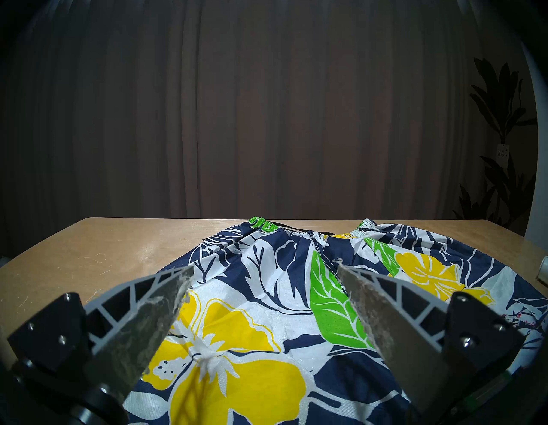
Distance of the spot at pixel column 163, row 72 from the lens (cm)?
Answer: 93.1cm.
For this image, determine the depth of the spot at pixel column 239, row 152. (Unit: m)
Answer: 1.084m.
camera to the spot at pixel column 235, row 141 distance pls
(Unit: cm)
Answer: 106.8cm.
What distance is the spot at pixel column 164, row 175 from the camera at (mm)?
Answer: 1072mm.
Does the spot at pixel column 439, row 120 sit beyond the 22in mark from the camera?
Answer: Yep.
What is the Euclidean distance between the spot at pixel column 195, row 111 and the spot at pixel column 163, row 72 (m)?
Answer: 0.261m.
